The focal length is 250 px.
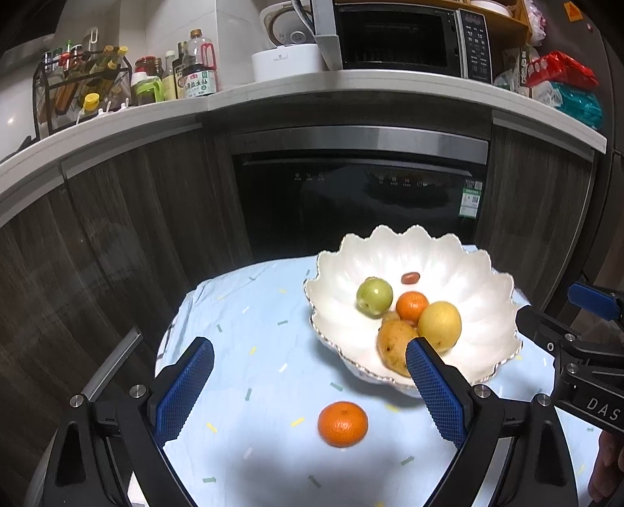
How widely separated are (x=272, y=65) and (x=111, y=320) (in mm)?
794

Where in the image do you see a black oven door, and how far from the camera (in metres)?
(353, 196), 0.543 metres

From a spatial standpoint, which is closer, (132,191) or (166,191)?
(132,191)

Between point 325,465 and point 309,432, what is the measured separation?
0.130 ft

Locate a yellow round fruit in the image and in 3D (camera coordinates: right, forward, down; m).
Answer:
(439, 326), at (0.135, 0.233, 0.076)

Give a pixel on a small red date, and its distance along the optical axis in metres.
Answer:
(410, 278), 0.361 metres

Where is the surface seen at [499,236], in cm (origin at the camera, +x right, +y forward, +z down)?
(43.5, 46.2, -4.8)

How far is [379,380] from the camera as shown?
19.1 cm

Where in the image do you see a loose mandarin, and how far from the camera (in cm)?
(343, 423), 17.8 cm

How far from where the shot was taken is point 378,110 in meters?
0.422

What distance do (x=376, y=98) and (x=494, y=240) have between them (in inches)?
16.07

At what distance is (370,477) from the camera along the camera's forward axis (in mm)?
154

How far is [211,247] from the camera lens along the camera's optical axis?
618mm

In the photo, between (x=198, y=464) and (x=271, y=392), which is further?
(x=271, y=392)

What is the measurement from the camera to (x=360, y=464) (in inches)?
6.59

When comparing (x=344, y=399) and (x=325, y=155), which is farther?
(x=325, y=155)

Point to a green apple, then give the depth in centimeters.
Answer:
(374, 297), 30.1 centimeters

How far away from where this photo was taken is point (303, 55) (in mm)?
569

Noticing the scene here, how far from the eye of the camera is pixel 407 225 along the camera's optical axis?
536 mm

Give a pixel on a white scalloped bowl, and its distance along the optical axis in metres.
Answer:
(467, 273), 0.331 metres

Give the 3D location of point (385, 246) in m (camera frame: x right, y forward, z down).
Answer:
(0.118, 0.387, -0.011)

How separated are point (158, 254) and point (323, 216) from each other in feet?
1.256

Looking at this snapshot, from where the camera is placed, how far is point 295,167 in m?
0.544
